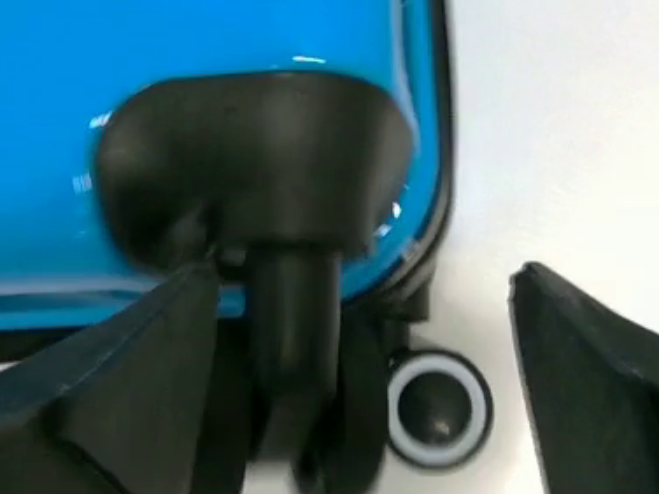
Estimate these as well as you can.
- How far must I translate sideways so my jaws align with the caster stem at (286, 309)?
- Left 1.8 centimeters
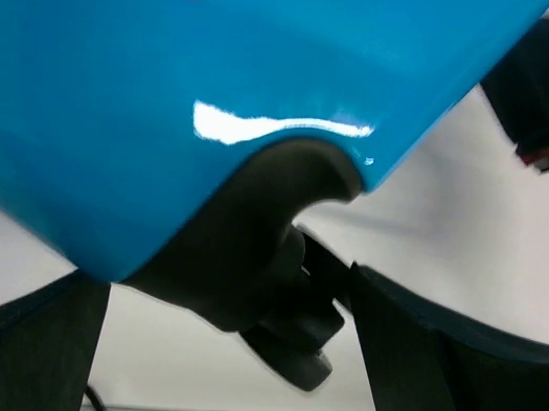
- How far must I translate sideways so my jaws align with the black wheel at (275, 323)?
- Right 1.7 centimeters
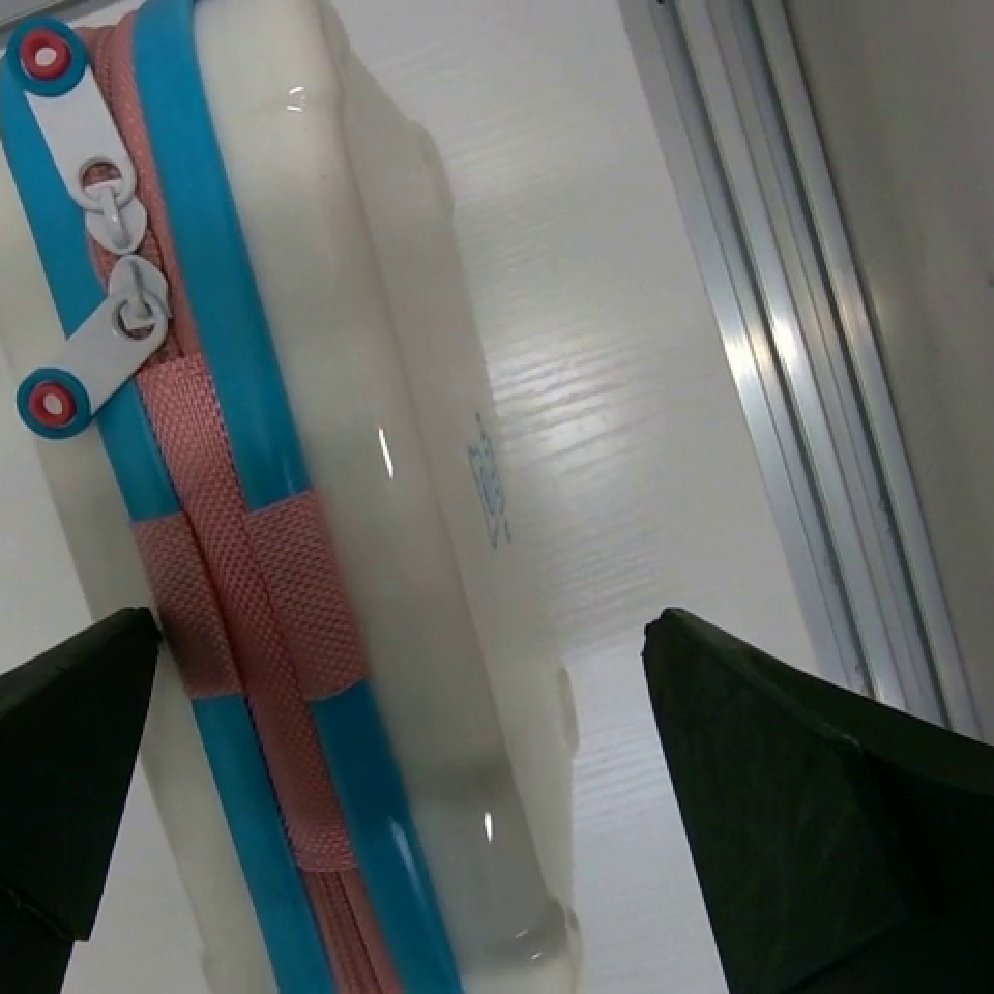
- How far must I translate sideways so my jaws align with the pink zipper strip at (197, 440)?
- Left 3.3 centimeters
